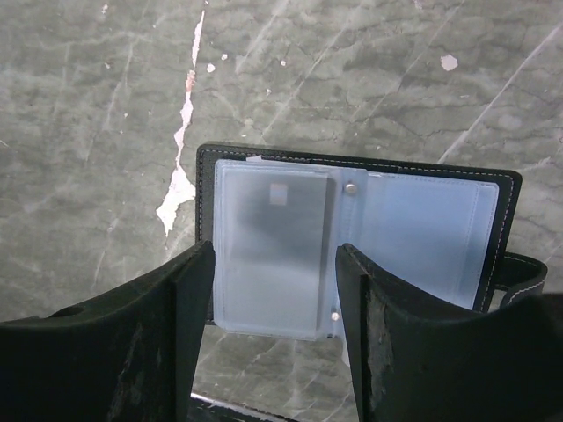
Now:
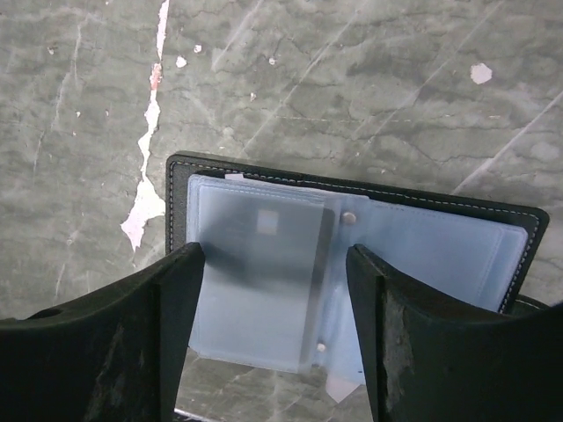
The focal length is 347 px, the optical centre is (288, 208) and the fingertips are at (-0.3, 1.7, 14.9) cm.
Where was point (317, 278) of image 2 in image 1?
[325, 245]
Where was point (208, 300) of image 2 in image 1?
[232, 274]
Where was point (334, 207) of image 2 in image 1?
[336, 177]
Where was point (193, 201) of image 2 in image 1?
[219, 183]
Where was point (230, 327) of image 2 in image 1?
[252, 298]
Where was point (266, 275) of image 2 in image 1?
[280, 245]
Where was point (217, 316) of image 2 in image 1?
[239, 289]
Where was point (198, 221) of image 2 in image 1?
[222, 200]
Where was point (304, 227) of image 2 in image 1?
[311, 197]
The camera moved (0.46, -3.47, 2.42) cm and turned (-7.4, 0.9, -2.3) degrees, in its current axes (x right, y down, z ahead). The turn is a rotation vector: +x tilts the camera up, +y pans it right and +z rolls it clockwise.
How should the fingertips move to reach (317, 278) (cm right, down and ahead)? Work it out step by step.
Same point in image 1: (325, 245)
Lens distortion: small
With the camera's turn undone = (325, 245) rotated by (7.4, -0.9, 2.3) degrees = (319, 201)
Disparity in y = 201 - 278 = -77 px
Pixels from centre = 201 - 208 = -7 px
Depth = (focal length × move down - pixels from centre × move ahead) / disparity = (347 × (-3.47) - (-7) × 2.42) / (-77) = (-1204.09 - (-16.94)) / (-77) = -1187.15 / (-77) = 15.4 cm
Right of the camera = (x - centre x) × depth / focal length = (317 - 288) × 15.4 / 347 = 1.3 cm
Down from the camera = (y - centre y) × depth / focal length = (278 - 208) × 15.4 / 347 = 3.1 cm
Offset = (right, down, depth) - fingertips = (1.3, 3.1, 15.4) - (-0.3, 1.7, 14.9) = (1.6, 1.4, 0.5) cm
Between the fingers? maybe
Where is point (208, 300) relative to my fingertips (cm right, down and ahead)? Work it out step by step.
Same point in image 1: (232, 274)
Lens distortion: small
With the camera's turn undone = (232, 274) rotated by (7.4, -0.9, 2.3) degrees = (226, 226)
Disparity in y = 226 - 300 = -74 px
Pixels from centre = 226 - 208 = 18 px
Depth = (focal length × move down - pixels from centre × move ahead) / disparity = (347 × (-3.47) - 18 × 2.42) / (-74) = (-1204.09 - 43.56) / (-74) = -1247.65 / (-74) = 16.9 cm
Right of the camera = (x - centre x) × depth / focal length = (208 - 288) × 16.9 / 347 = -3.9 cm
Down from the camera = (y - centre y) × depth / focal length = (300 - 208) × 16.9 / 347 = 4.5 cm
Offset = (right, down, depth) - fingertips = (-3.9, 4.5, 16.9) - (-0.3, 1.7, 14.9) = (-3.6, 2.8, 2.0) cm
Between the fingers? no
